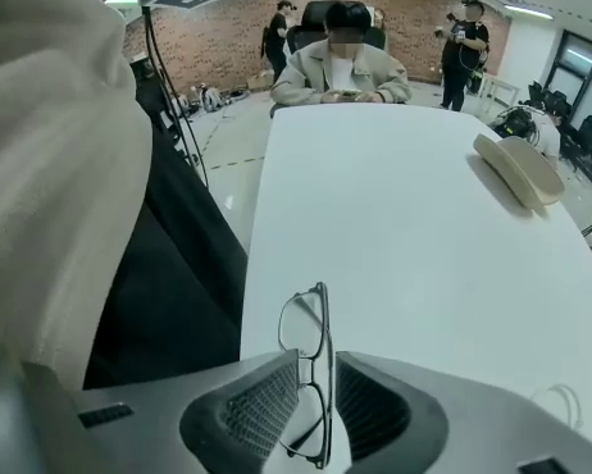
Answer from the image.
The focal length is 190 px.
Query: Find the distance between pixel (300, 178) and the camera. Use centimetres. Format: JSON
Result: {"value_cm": 27.6}
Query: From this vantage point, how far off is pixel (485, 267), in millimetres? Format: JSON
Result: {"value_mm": 156}
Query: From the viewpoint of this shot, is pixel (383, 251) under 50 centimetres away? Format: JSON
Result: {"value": true}
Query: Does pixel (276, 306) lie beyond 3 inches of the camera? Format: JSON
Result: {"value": true}
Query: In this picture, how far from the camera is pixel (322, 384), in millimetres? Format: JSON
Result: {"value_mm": 126}
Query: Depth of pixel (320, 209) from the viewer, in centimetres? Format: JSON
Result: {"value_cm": 23.4}
